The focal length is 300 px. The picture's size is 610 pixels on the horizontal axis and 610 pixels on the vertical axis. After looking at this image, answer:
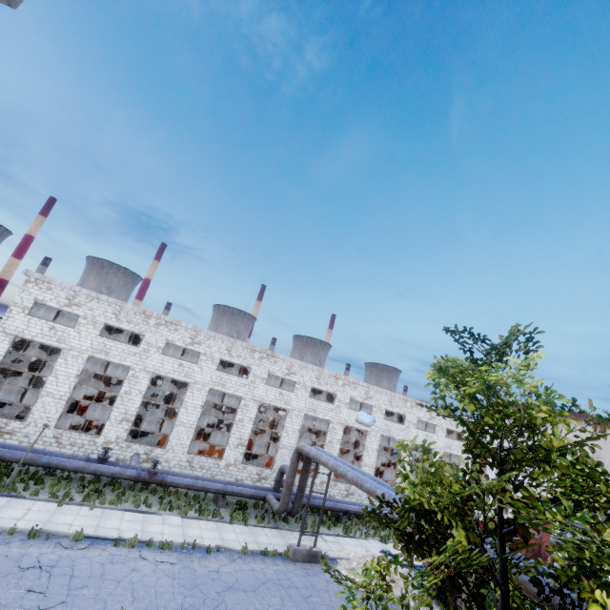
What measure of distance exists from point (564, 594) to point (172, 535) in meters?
16.5

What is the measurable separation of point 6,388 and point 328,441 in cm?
2723

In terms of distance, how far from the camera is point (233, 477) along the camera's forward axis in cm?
2483

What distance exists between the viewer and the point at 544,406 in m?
5.02

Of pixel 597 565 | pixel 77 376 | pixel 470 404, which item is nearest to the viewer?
pixel 597 565

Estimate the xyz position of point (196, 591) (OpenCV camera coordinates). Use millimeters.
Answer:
(-4187, 11085, 11805)

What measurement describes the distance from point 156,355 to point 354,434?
59.4 metres

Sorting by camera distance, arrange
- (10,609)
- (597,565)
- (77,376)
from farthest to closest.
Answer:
(77,376), (10,609), (597,565)

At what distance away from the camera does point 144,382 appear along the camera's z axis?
23375mm

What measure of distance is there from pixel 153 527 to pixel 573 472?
18.3 meters

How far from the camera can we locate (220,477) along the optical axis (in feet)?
80.2

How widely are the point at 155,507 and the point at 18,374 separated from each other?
71.1ft

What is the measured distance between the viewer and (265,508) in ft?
73.0

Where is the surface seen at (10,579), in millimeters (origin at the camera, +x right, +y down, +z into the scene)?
(-9610, 8956, 9969)

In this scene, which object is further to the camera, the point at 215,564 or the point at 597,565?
the point at 215,564

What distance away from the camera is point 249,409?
26297mm

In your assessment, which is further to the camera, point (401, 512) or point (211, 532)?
point (211, 532)

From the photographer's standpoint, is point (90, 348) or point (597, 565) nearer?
point (597, 565)

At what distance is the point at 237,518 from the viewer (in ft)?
60.4

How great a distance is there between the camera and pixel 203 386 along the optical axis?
25.1 m

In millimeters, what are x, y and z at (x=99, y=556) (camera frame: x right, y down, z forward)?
(-8250, 10087, 12250)

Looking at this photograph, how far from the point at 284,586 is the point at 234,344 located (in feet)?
55.1

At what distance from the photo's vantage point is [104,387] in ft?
123
